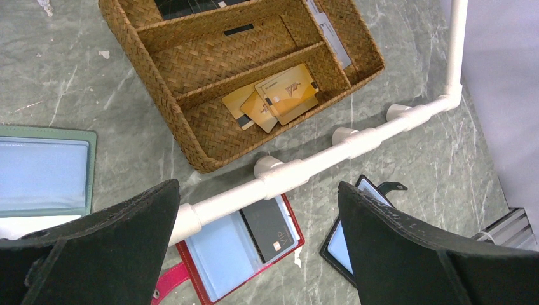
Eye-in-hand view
the green-edged holder seen at column 44, row 171 lateral displacement ... left 22.1 centimetres
gripper advance to level with the green-edged holder seen at column 44, row 171 ... 7.6 centimetres
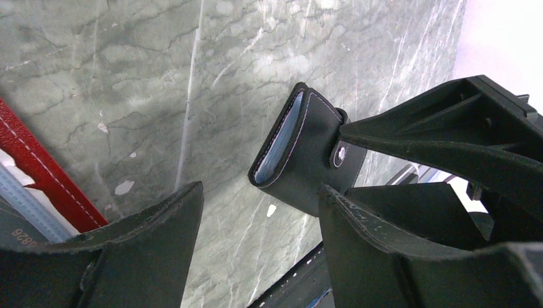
the red-edged holder seen at column 39, row 170 lateral displacement ... left 7.4 centimetres
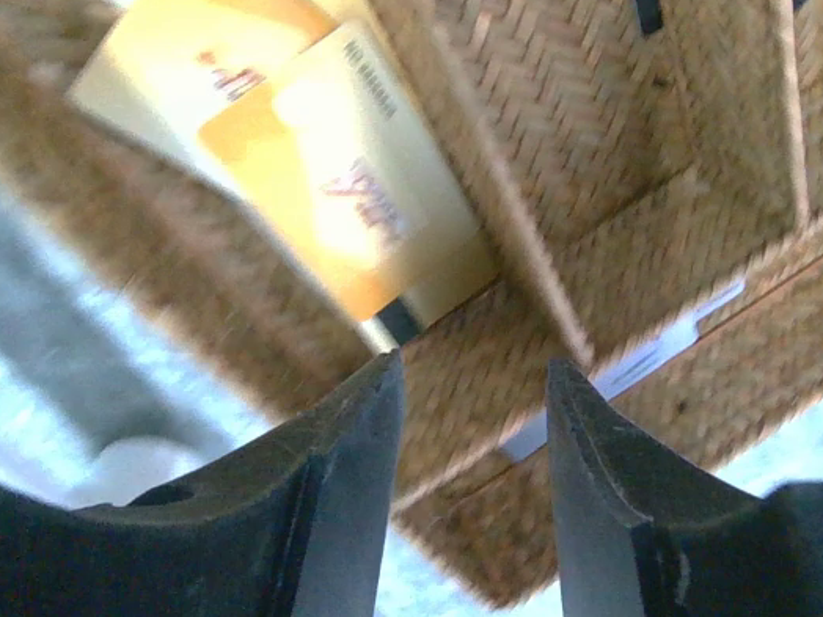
the wicker tray seen at column 764, row 299 lateral displacement ... right 13.5 centimetres
